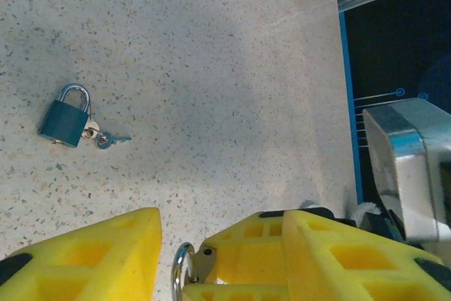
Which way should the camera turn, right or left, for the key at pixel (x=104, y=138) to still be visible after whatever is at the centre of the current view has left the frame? left
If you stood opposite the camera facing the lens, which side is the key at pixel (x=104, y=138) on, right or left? right
